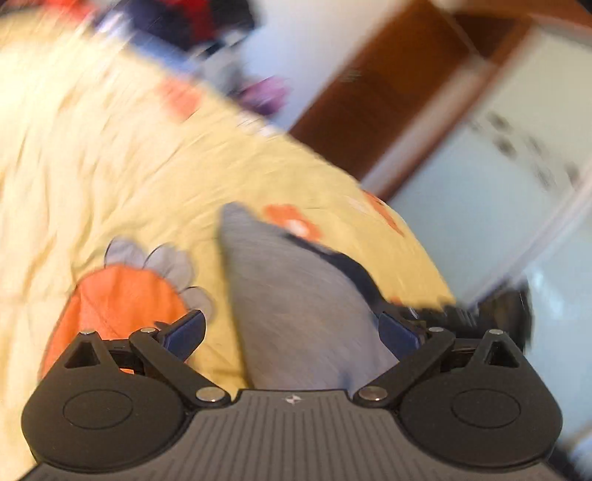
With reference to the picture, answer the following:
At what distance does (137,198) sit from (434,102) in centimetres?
275.8

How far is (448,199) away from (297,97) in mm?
1524

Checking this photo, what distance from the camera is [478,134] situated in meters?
1.071

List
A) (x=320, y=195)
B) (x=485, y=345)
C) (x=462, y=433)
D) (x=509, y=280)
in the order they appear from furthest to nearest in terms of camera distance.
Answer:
(x=509, y=280), (x=320, y=195), (x=485, y=345), (x=462, y=433)

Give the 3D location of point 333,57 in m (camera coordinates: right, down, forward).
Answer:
(0.329, -1.531, 1.847)

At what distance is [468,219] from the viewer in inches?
39.91

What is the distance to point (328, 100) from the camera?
204.2cm

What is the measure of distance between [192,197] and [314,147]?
2.228 metres

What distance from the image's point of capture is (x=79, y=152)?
0.201 m

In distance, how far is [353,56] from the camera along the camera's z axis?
181.6cm

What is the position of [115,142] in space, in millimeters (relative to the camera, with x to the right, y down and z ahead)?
(-196, -116, 246)

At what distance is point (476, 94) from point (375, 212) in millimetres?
1110

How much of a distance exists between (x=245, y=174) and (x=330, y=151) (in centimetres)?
217.1

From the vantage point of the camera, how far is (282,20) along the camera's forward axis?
5.196 feet

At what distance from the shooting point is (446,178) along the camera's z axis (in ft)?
3.922

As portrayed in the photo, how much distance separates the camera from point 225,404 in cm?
5.7

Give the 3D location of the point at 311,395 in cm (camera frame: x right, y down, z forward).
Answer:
(0.5, 3.6, 6.0)

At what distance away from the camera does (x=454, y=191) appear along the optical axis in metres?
1.131

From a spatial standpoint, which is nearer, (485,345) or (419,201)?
(485,345)

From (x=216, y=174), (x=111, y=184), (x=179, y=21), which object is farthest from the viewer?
(x=179, y=21)

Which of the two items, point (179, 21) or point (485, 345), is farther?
point (179, 21)

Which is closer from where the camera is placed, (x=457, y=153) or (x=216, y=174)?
(x=216, y=174)

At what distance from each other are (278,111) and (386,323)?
230.8 centimetres
